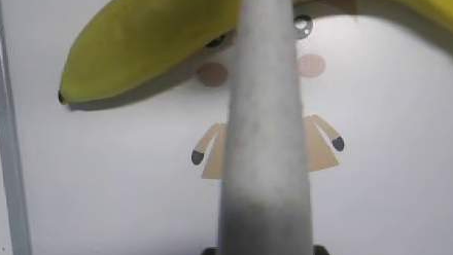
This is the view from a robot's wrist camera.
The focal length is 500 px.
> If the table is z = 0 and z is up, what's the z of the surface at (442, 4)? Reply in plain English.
It's 3.0 cm up.
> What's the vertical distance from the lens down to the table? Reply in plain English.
It's 22.5 cm up.
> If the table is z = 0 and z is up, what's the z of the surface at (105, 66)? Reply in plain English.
Its height is 2.8 cm.
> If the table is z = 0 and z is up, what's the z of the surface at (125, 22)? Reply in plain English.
Its height is 3.5 cm.
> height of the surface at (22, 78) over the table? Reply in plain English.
Its height is 0.0 cm.
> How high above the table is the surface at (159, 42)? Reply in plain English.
It's 3.3 cm up.
